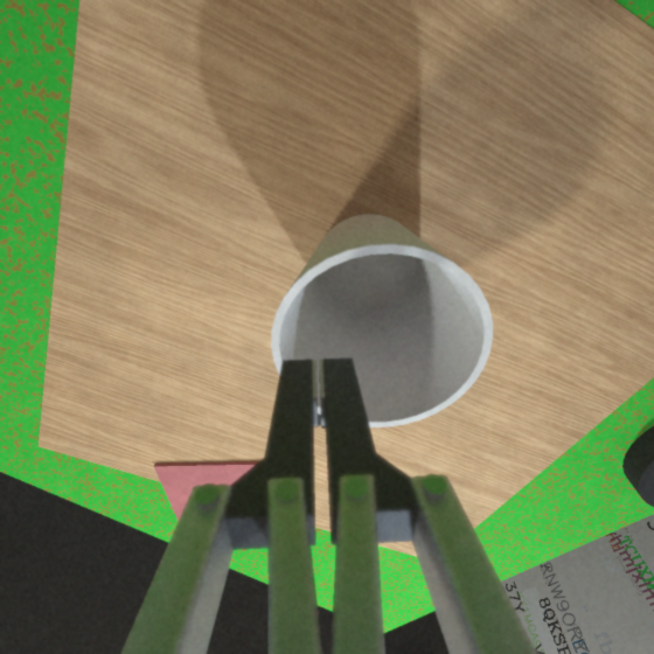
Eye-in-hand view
1. Guess how far the cup at pixel x=387, y=319 is from the lens. A rough figure will do.
Close to 21 centimetres.
2. depth from camera for point x=55, y=534
A rough figure will do.
Point x=55, y=534 sits about 149 centimetres away.
3. How far away from the viewer does point x=103, y=236 sit? A rough figure will do.
Somewhere near 20 centimetres.
4. Tell me the distance from the viewpoint to point x=498, y=7. A rough figure will do.
Maybe 15 centimetres.
5. So which is further, point x=558, y=512 or point x=412, y=44?
That's point x=558, y=512.
6. nearer the camera? point x=361, y=289 or point x=23, y=513
Should be point x=361, y=289.
7. Compute the norm of the vector from the cup at pixel x=387, y=319 to point x=361, y=289. A rough figure will do.
Around 2 centimetres.
